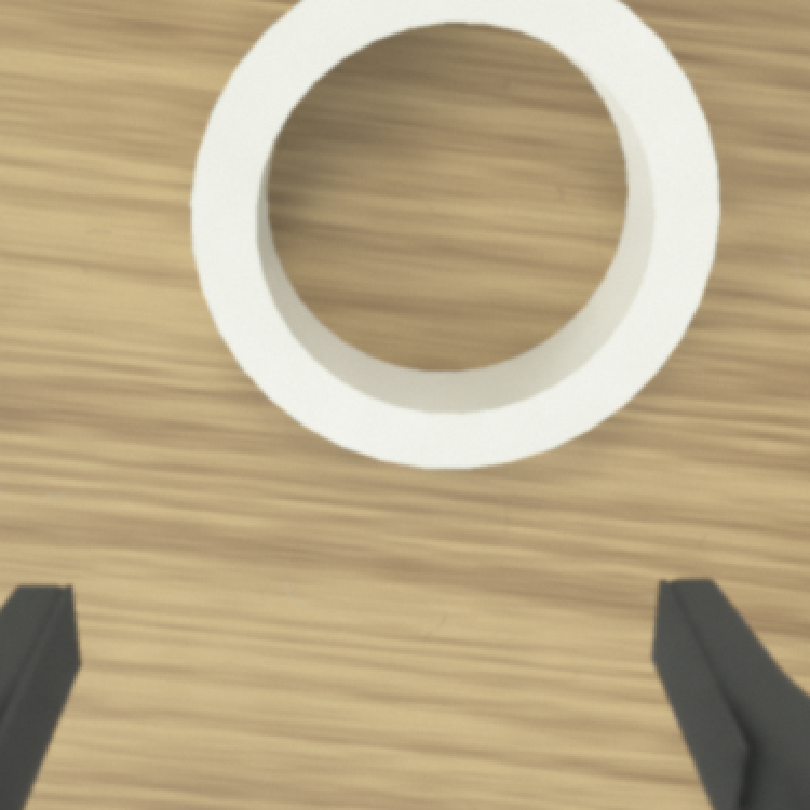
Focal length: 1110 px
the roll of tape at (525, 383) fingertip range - 11.6 cm.
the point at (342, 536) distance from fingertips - 14.1 cm.
